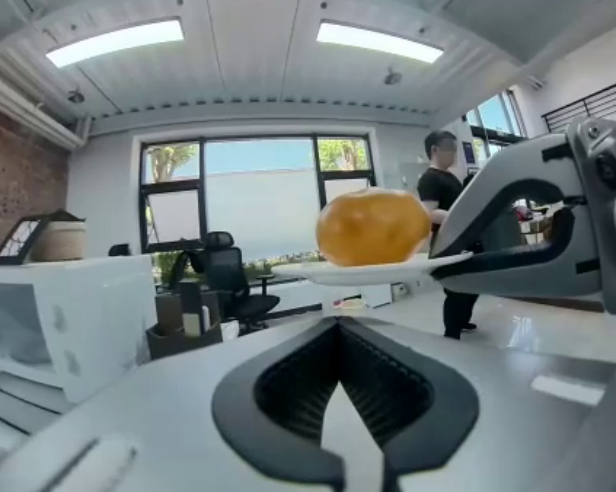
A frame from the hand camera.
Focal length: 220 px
Question: I wonder if pixel (245, 92) is further away from the camera than pixel (430, 123). Return a boolean.
Answer: False

Question: Please report the distance between the lens and pixel (249, 29). Report lengths in centimeters. Roughly is fine.
Answer: 138cm.

Question: Could you estimate how far pixel (191, 235) is from the camera in centimeters? Roughly is fine.
Answer: 293cm.

Question: Which of pixel (242, 76) and pixel (156, 203) is at the greater distance from the camera?
Answer: Pixel (156, 203).

